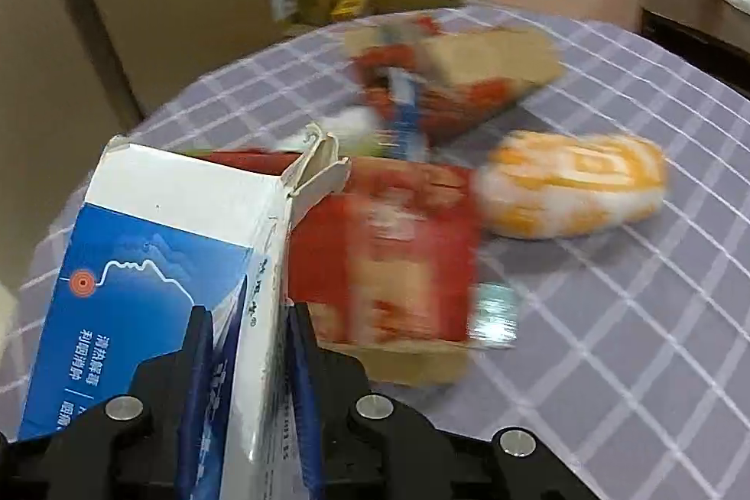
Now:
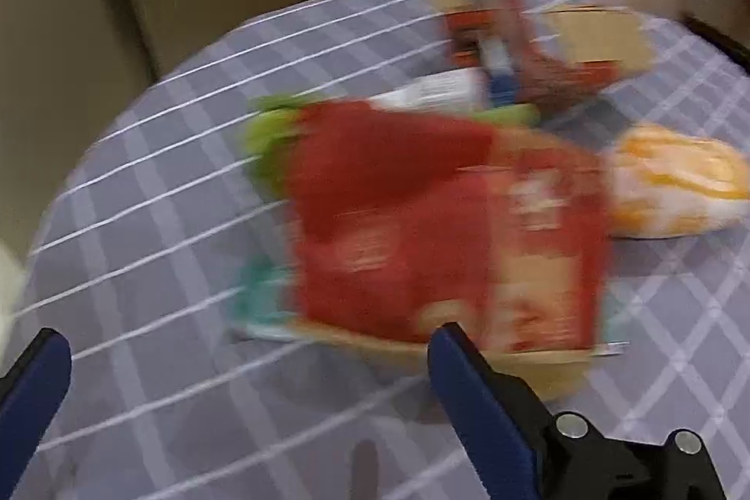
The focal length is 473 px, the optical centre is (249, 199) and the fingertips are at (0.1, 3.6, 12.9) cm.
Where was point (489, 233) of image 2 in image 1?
[347, 245]
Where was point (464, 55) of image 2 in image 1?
[375, 90]
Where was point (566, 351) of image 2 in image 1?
[423, 342]
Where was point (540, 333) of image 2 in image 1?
[397, 327]
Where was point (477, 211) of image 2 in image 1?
[336, 227]
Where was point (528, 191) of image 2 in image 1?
[380, 208]
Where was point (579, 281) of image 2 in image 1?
[435, 281]
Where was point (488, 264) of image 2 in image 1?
[347, 271]
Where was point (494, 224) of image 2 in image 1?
[351, 237]
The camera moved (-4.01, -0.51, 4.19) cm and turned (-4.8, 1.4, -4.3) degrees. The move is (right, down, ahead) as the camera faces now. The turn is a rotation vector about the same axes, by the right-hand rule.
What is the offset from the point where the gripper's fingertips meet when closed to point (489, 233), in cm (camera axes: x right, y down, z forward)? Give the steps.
Match in image 1: (347, 245)
Lens distortion: too large to triangulate
Depth by eye ≈ 12.3 cm
Right of the camera ≈ 6.9 cm
Down from the camera ≈ 1.0 cm
From the fingertips = (right, down, depth) − fingertips = (6.9, 1.0, 12.3) − (0.1, 3.6, 12.9) = (6.8, -2.6, -0.6) cm
Between the fingers? no
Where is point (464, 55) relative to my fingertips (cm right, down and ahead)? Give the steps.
Match in image 1: (375, 90)
Lens distortion: too large to triangulate
Depth by eye ≈ 23.5 cm
Right of the camera ≈ 11.9 cm
Down from the camera ≈ -8.0 cm
From the fingertips = (right, down, depth) − fingertips = (11.9, -8.0, 23.5) − (0.1, 3.6, 12.9) = (11.8, -11.6, 10.6) cm
Between the fingers? no
